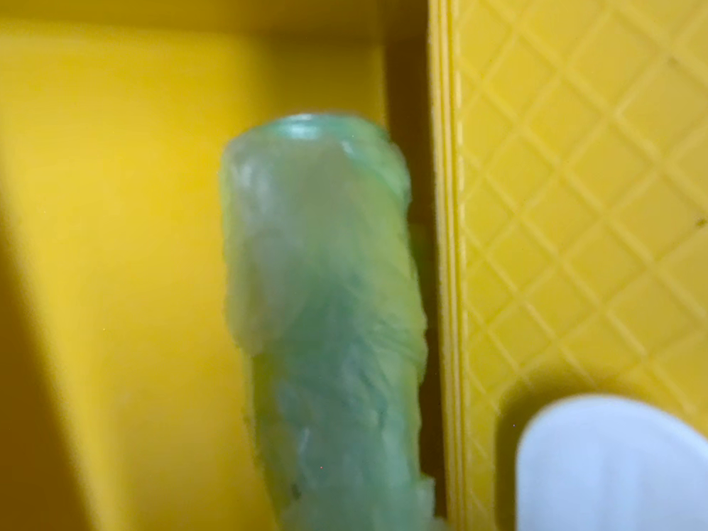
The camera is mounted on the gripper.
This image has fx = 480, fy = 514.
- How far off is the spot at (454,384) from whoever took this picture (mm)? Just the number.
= 109
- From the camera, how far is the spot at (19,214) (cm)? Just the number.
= 11
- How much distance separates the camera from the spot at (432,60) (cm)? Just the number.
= 10
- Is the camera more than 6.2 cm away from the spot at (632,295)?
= yes
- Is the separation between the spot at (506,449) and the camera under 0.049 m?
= no
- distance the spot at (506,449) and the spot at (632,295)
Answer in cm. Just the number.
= 4
